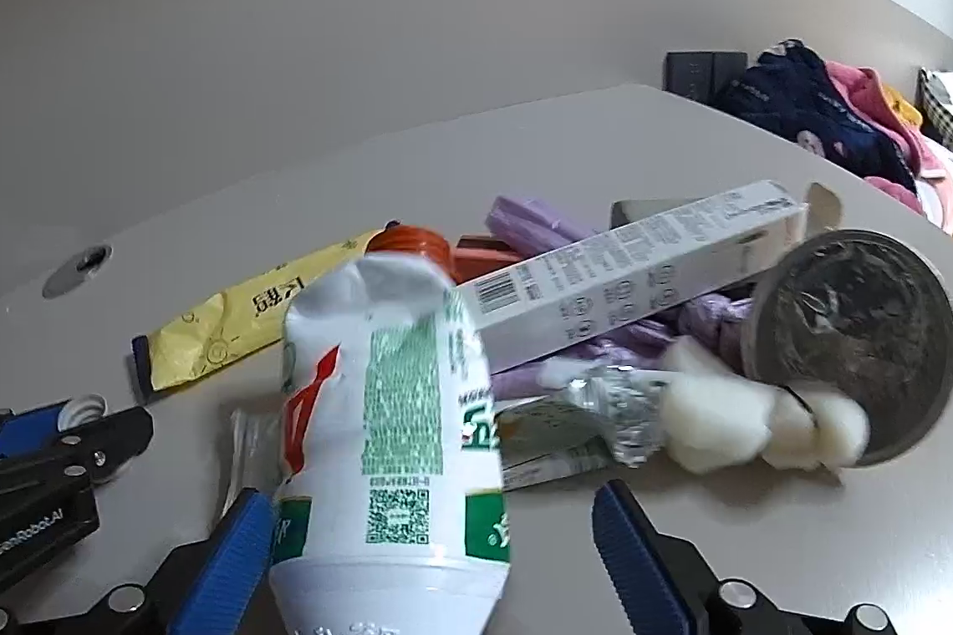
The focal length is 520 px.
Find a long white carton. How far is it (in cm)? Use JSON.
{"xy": [631, 281], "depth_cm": 16.8}
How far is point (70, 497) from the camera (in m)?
0.110
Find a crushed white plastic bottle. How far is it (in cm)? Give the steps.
Pixel: (393, 482)
Edge pixels: (279, 518), (507, 532)
Size in pixels = √((507 - 279)² + (532 - 518)²) = 228 px
Physical size ≈ 5.2 cm
Distance = focal length · physical size / size in pixels = 520 · 5.2 / 228 = 11.9 cm
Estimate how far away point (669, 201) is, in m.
0.217
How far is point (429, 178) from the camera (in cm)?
33.4
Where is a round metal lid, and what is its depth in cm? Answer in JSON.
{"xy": [848, 340], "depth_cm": 12.7}
